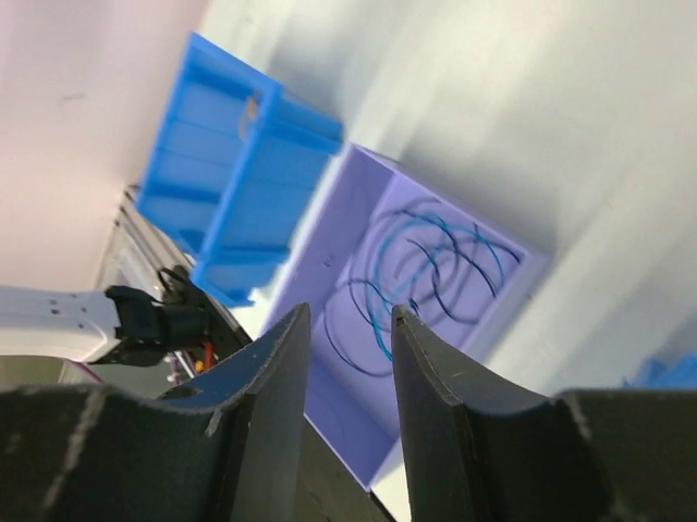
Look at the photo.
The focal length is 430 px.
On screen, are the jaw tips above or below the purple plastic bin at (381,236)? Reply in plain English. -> The jaw tips appear below the purple plastic bin at (381,236) in the picture.
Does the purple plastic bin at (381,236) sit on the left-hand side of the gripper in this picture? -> no
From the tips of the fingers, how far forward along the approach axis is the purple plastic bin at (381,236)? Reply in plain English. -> Something like 19.7 cm.
